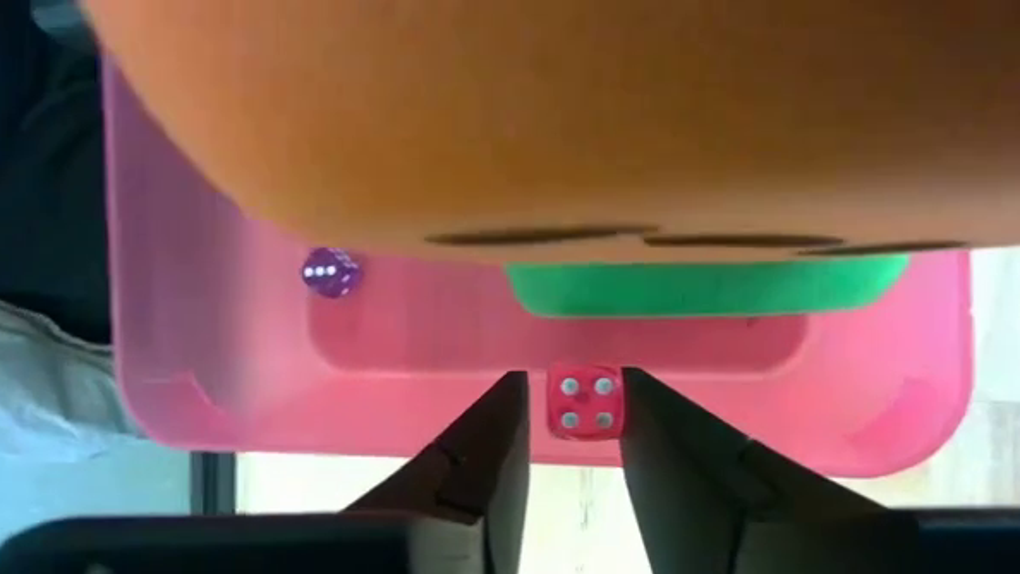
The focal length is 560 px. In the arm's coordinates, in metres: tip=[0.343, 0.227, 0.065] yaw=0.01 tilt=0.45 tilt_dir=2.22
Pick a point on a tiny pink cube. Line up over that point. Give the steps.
Tiny pink cube: pixel (582, 401)
Spot straight below the gripper: (584, 402)
Gap right in the picture ≈ 0.001 m
Gap up in the picture ≈ 0.002 m
Picture right, in the arm's axes = (cos(yaw), sin(yaw)) = (cos(0.01), sin(0.01)) = (1.000, 0.010)
Picture up, in the arm's axes = (-sin(yaw), cos(yaw)) = (-0.010, 1.000)
Move = gap right · picture right + gap up · picture up = 0.001 · (1.000, 0.010) + 0.002 · (-0.010, 1.000) = (0.001, 0.002) m
Goal = tip + move = (0.343, 0.227) + (0.001, 0.002) = (0.344, 0.229) m
Length of the move = √(0.001² + 0.002²) = 0.002 m
Lined up before the move (within 0.02 m)? 0.002 < 0.02, so yes
